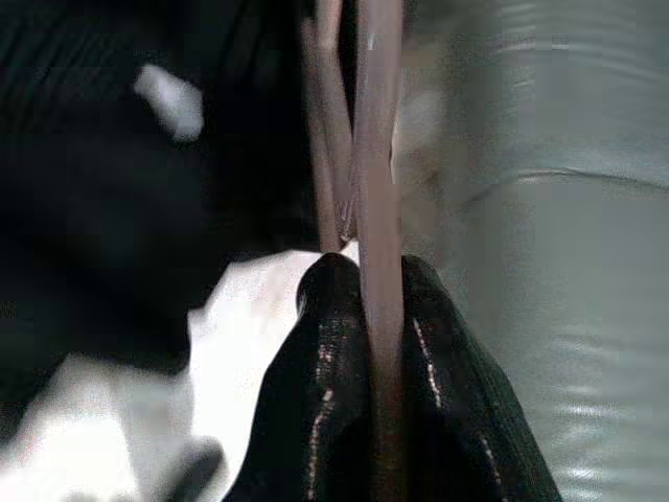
The camera depth at pixel x=562, y=157 is 42.8 cm.
From the lens, pixel x=293, y=333 is about 6.7 cm away.
Between pixel x=397, y=468 and pixel x=493, y=123, the more distant from the lens is pixel x=493, y=123.
Subtracting the depth of pixel x=641, y=363 from that of pixel x=99, y=472 gives 28.5 cm.
Between pixel x=293, y=333 and pixel x=397, y=468, the distance is 2.6 cm.
From the viewpoint of this photo, pixel x=567, y=445 is 35.1 cm away.
